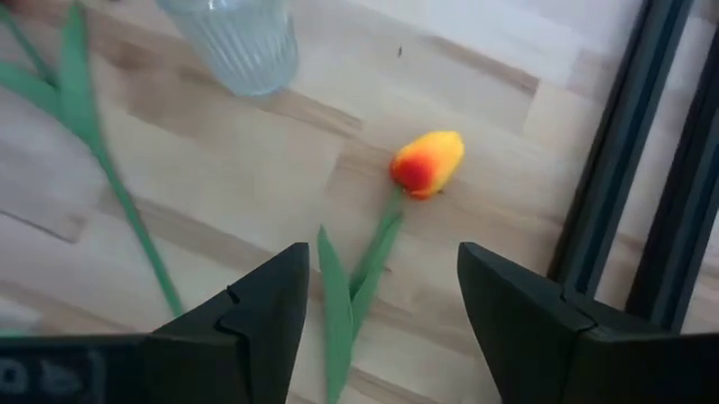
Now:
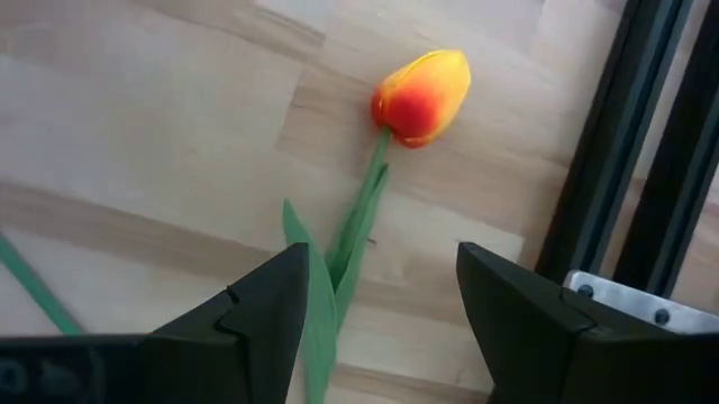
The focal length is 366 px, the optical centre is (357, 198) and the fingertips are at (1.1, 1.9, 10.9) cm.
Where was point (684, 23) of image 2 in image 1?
[656, 107]
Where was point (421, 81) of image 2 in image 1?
[421, 150]
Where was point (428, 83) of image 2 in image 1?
[426, 152]
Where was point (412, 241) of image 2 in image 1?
[422, 274]
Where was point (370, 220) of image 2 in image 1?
[385, 251]
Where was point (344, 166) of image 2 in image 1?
[370, 211]
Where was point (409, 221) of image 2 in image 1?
[420, 258]
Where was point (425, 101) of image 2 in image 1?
[423, 164]
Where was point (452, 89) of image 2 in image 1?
[446, 156]
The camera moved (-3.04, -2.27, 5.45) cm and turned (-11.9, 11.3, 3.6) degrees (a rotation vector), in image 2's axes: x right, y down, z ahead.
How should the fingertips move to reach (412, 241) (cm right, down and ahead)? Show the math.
Same point in image 1: (422, 274)
Lens distortion: small
With the camera's turn undone = (422, 274) rotated by (11.9, -11.3, -3.6) degrees = (350, 194)
Shift in x = 350 − 412 = -62 px
Pixels from centre = 350 − 357 = -7 px
Depth = (focal length × move right − pixels from centre × move ahead) ÷ shift = (366 × (-3.04) − (-7) × 5.45) ÷ (-62) = (-1112.64 − (-38.15)) ÷ (-62) = -1074.49 ÷ (-62) = 17.3 cm
Right of the camera = (x − centre x) × depth ÷ focal length = (412 − 357) × 17.3 ÷ 366 = 2.6 cm
Down from the camera = (y − centre y) × depth ÷ focal length = (241 − 198) × 17.3 ÷ 366 = 2.0 cm
From the fingertips = (right, down, depth) − fingertips = (2.6, 2.0, 17.3) − (1.1, 1.9, 10.9) = (1.5, 0.1, 6.4) cm
Between the fingers? no
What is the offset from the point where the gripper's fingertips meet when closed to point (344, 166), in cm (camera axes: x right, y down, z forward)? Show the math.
Same point in image 1: (370, 211)
Lens distortion: small
With the camera's turn undone = (370, 211) rotated by (11.9, -11.3, -3.6) degrees = (295, 135)
Shift in x = 295 − 344 = -49 px
Pixels from centre = 295 − 357 = -62 px
Depth = (focal length × move right − pixels from centre × move ahead) ÷ shift = (366 × (-3.04) − (-62) × 5.45) ÷ (-49) = (-1112.64 − (-337.9)) ÷ (-49) = -774.74 ÷ (-49) = 15.8 cm
Right of the camera = (x − centre x) × depth ÷ focal length = (344 − 357) × 15.8 ÷ 366 = -0.6 cm
Down from the camera = (y − centre y) × depth ÷ focal length = (166 − 198) × 15.8 ÷ 366 = -1.4 cm
From the fingertips = (right, down, depth) − fingertips = (-0.6, -1.4, 15.8) − (1.1, 1.9, 10.9) = (-1.7, -3.3, 4.9) cm
Between the fingers? no
